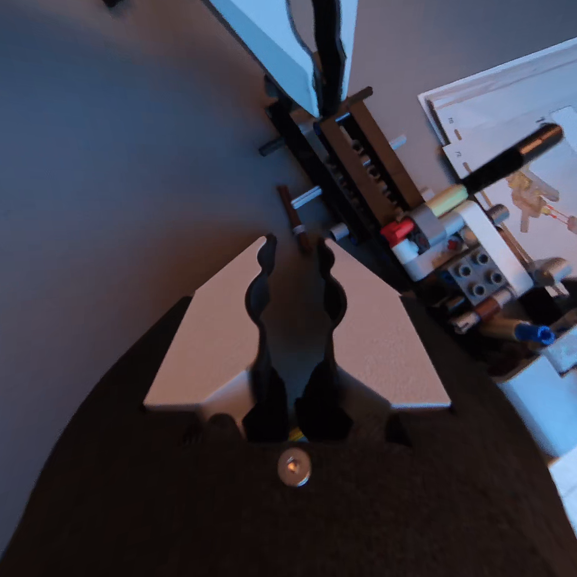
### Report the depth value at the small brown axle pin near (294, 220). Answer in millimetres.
Close to 150 millimetres.

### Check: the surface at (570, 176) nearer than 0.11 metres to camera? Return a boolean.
False

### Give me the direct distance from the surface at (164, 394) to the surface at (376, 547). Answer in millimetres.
Close to 50 millimetres.

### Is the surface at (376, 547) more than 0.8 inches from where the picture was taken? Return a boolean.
True

